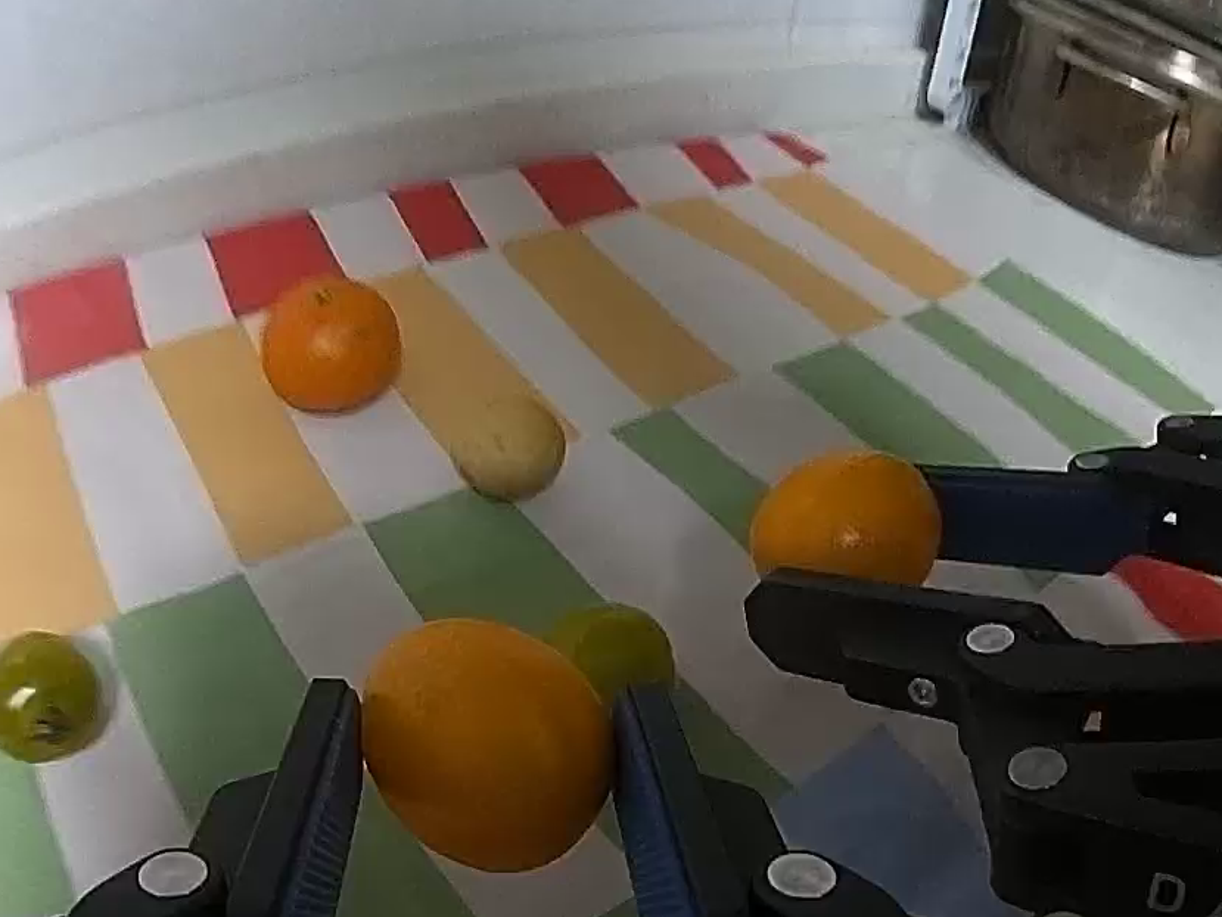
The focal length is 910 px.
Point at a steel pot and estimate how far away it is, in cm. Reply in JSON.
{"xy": [1122, 124], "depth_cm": 37.8}
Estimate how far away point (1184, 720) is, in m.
0.084
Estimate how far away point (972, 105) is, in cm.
49.3
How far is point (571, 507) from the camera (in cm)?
24.0
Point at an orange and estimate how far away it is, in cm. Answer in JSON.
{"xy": [482, 729], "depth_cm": 10.9}
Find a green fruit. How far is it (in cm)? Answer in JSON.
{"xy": [40, 689], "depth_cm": 16.5}
